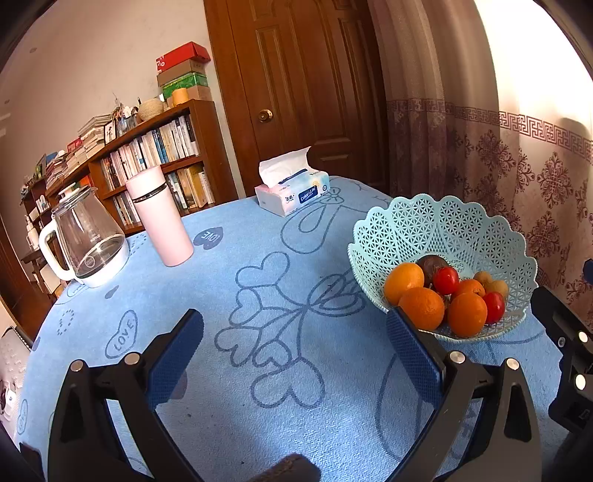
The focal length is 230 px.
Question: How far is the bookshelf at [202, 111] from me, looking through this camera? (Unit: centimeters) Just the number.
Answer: 84.1

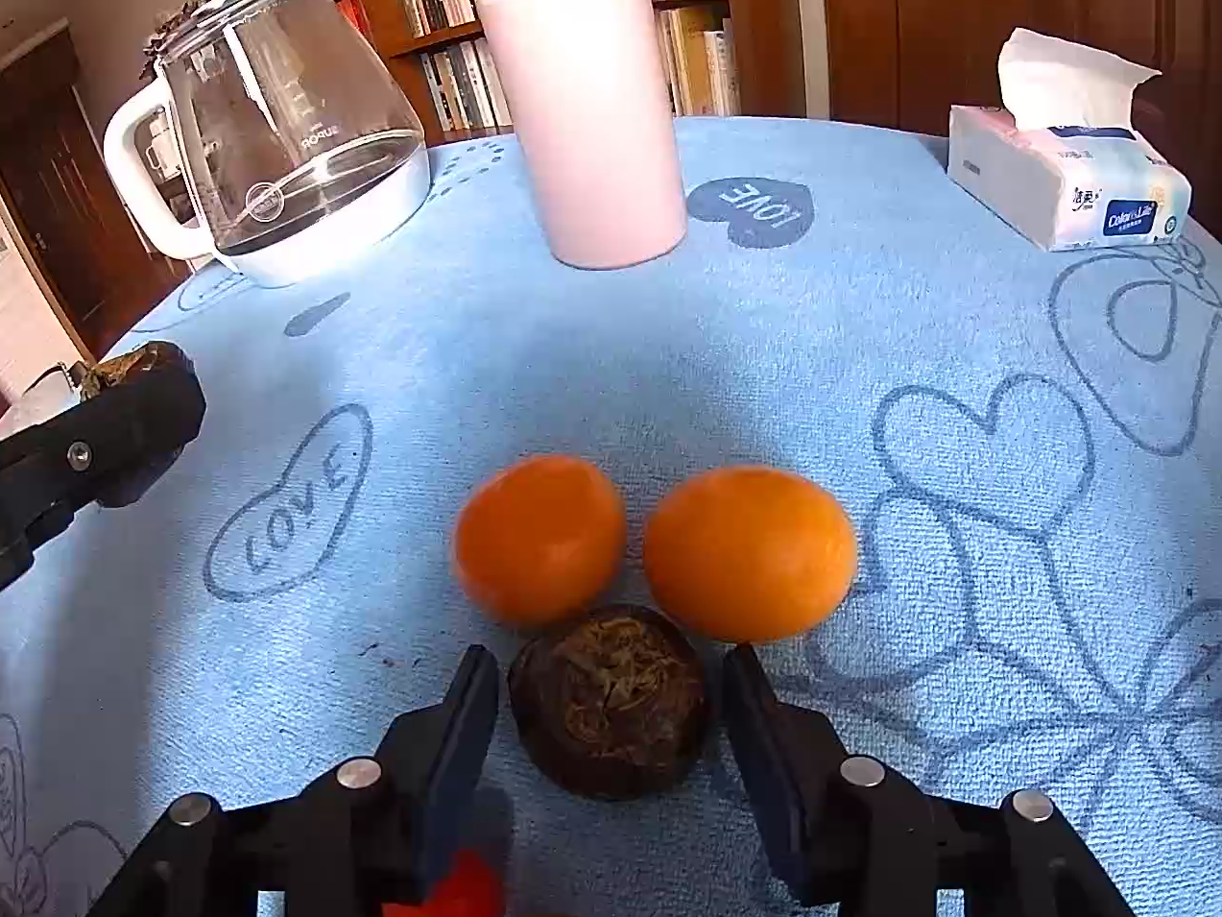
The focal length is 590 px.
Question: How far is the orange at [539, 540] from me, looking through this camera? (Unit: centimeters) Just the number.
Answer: 11.9

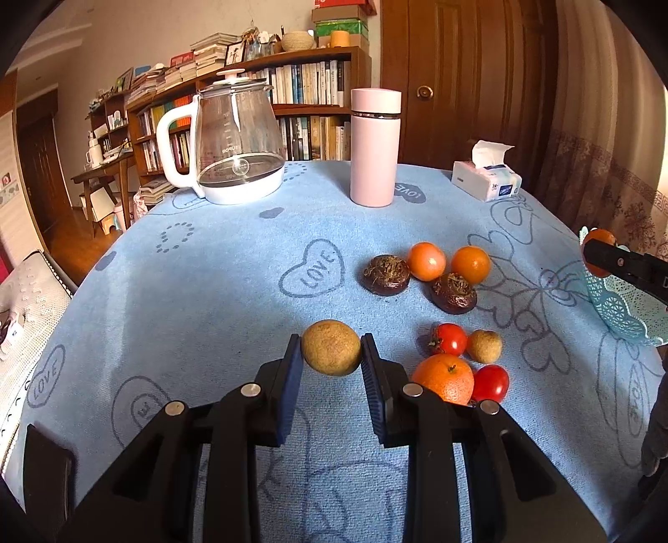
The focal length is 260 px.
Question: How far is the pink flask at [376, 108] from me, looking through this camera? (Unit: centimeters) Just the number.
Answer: 25.2

